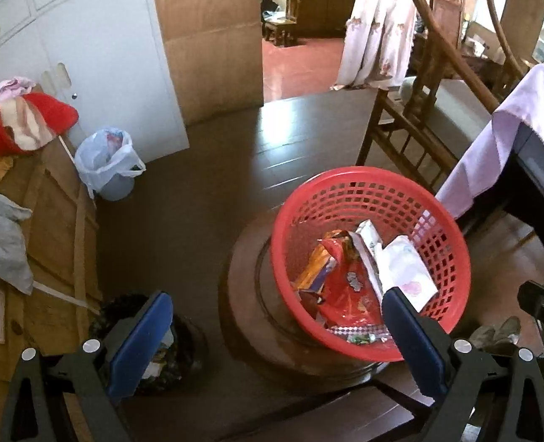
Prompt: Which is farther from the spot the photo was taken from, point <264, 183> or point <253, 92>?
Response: Point <253, 92>

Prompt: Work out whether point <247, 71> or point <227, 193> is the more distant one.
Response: Point <247, 71>

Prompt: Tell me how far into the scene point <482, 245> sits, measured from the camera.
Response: Approximately 0.854 metres

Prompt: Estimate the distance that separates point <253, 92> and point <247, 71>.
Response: Approximately 0.153 metres

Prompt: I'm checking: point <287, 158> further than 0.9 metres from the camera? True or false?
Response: True

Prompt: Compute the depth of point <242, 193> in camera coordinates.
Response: Approximately 0.997 metres

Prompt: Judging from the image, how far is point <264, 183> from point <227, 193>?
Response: Approximately 0.154 metres

